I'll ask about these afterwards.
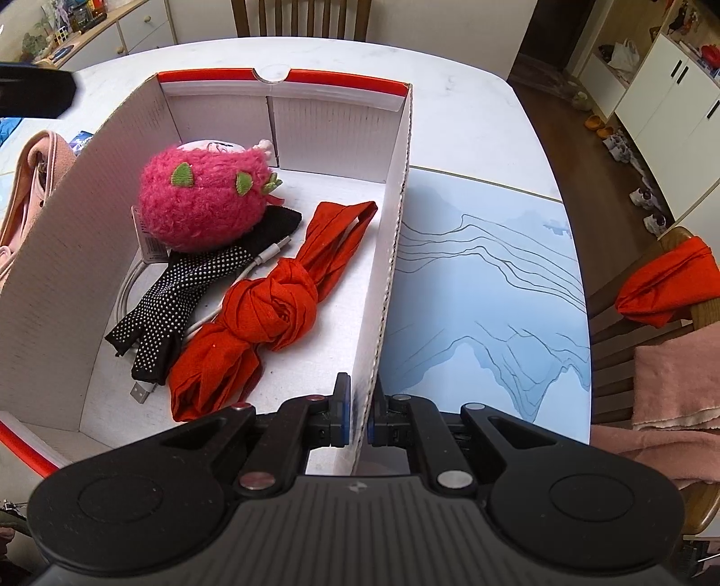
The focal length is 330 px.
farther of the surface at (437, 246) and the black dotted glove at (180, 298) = the surface at (437, 246)
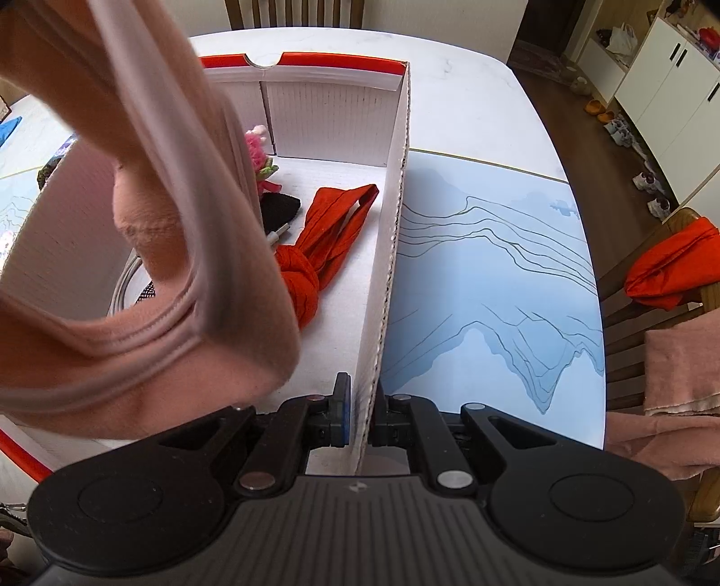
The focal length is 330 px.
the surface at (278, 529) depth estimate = 4.6 centimetres
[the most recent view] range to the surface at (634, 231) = 126.1 centimetres
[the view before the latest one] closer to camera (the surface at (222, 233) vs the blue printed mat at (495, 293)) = the surface at (222, 233)
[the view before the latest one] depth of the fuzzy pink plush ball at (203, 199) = 16.7 centimetres
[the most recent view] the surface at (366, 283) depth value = 21.7 centimetres
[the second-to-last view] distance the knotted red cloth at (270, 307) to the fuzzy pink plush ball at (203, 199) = 7.6 centimetres
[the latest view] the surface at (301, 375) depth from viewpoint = 19.4 centimetres
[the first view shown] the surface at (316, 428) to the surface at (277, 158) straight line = 24.1 centimetres
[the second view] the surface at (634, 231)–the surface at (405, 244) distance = 175.2 centimetres
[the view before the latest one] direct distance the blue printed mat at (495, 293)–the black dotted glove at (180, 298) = 21.6 centimetres
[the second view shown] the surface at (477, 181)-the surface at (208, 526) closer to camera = the surface at (208, 526)
